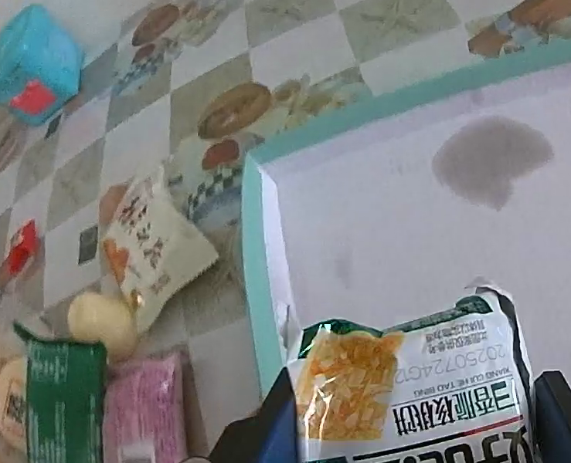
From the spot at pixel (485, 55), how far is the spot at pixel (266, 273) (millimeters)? Roughly 166 mm
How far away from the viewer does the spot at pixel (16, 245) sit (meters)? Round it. Roughly 0.34 m
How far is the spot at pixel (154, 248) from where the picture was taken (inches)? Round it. Roughly 10 in
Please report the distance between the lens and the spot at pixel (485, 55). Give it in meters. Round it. Roughly 0.23 m
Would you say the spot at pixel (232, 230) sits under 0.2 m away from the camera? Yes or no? No
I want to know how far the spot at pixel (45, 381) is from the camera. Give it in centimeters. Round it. Roughly 21 cm
